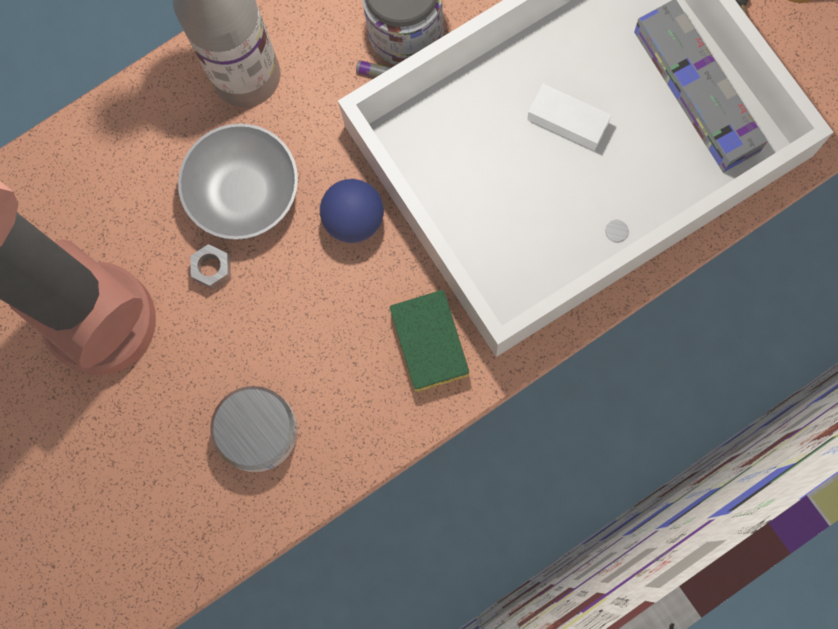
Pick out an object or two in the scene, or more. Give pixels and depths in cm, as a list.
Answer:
- nut (204, 256): 132.2 cm
- can (254, 428): 126.2 cm

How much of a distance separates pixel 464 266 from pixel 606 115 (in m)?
0.218

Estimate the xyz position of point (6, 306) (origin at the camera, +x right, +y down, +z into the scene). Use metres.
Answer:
(-0.437, -0.008, 1.333)

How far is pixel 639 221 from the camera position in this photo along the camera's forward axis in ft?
4.341

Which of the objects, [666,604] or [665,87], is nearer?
[666,604]

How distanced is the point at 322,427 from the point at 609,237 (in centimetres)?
35.9

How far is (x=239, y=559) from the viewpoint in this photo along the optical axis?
1.272 m

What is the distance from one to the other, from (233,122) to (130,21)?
99.8 centimetres

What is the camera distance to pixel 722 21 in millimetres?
1315

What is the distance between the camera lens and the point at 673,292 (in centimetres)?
212.3

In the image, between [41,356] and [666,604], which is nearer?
[666,604]

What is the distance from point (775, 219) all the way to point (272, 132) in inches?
43.08

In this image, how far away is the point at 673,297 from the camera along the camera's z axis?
2.121m

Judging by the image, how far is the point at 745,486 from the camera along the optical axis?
985mm

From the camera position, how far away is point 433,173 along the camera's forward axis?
1.342 metres

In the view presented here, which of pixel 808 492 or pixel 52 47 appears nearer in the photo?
pixel 808 492

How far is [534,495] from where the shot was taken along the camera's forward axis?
2.064 metres

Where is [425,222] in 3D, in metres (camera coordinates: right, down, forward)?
(0.006, -0.092, 1.257)
